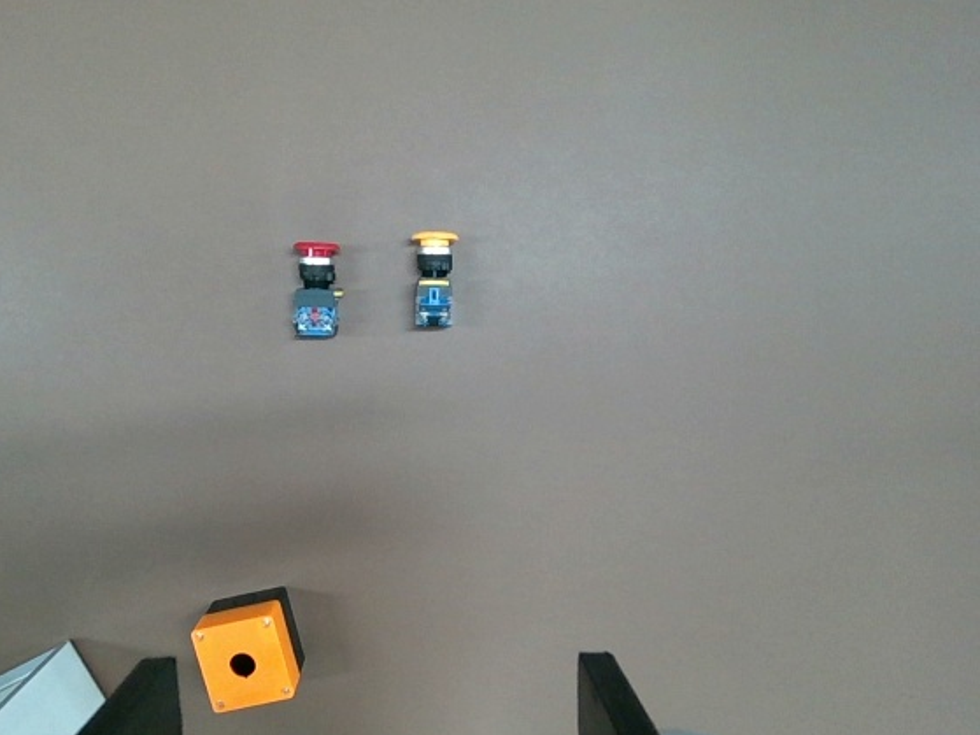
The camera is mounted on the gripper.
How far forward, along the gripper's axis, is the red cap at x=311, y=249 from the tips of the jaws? 40.8 cm along the approach axis.
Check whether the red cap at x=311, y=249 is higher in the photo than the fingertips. Yes.
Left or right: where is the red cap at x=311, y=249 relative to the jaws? I'd say left.
